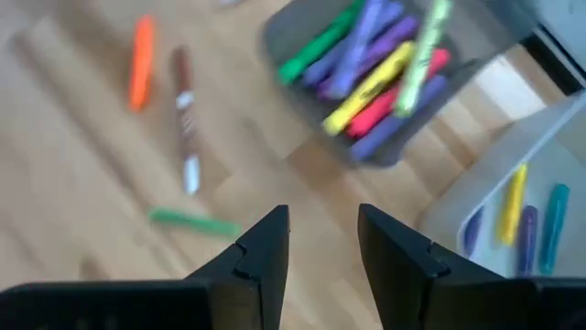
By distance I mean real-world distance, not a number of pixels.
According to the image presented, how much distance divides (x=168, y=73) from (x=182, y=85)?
1.8 centimetres

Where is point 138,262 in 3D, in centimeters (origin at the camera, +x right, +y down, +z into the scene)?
(-14.3, 8.6, 26.3)

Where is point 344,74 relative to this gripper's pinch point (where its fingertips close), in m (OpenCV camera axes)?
(0.029, -0.097, 0.145)

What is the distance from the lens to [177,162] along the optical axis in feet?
0.900

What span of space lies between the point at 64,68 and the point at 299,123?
0.744ft

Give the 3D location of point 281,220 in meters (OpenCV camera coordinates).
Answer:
(-0.005, 0.016, 0.089)

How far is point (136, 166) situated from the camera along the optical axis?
0.271m

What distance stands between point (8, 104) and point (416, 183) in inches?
15.24

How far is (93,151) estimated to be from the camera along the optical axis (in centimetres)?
26.9

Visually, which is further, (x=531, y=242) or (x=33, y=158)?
(x=531, y=242)

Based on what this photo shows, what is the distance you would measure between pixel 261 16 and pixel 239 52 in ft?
0.144

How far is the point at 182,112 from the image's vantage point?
0.915 ft

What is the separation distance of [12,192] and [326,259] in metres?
0.288

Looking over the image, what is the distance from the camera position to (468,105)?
300 millimetres

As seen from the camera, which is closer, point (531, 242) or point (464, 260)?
point (464, 260)

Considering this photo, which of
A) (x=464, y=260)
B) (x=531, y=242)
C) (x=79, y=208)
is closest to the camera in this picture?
(x=464, y=260)

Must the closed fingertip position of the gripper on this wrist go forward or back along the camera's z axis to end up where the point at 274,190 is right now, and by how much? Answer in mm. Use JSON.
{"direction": "forward", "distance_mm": 169}

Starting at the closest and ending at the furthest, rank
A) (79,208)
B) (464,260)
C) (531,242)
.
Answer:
(464,260)
(79,208)
(531,242)

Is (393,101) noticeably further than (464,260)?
Yes

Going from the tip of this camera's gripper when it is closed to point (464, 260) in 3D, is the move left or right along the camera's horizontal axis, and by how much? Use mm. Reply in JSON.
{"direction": "right", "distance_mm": 26}

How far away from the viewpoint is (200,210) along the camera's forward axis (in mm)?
272

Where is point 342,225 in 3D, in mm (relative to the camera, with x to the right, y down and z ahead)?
(41, 57, 280)

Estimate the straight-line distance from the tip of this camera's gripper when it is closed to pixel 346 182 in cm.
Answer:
17.9

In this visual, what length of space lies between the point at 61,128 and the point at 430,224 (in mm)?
345

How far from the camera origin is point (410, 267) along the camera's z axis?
6.5cm

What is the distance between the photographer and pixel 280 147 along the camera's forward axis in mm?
283

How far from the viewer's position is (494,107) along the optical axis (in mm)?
302
